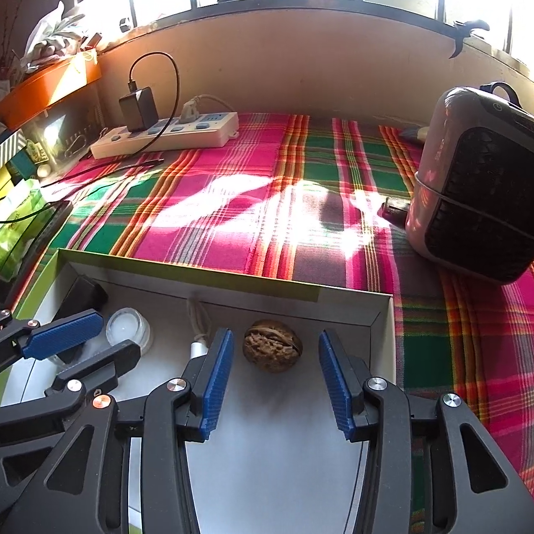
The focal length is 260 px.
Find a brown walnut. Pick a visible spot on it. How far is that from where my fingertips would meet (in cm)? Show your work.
Where the fingertips would meet: pixel (275, 341), depth ≈ 12.9 cm
Brown walnut: pixel (273, 345), depth ≈ 11.9 cm
Ahead = object depth − fingertip depth = 11.9 − 12.9 = -1.0 cm
Right of the fingertips ≈ -0.1 cm
Down from the fingertips ≈ -0.1 cm
Total distance = √(ahead² + right² + down²) = √((-1.0)² + (-0.1)² + (-0.1)²) = 1.0 cm
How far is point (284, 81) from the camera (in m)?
0.348
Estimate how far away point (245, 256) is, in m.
0.185
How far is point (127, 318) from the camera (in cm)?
13.5
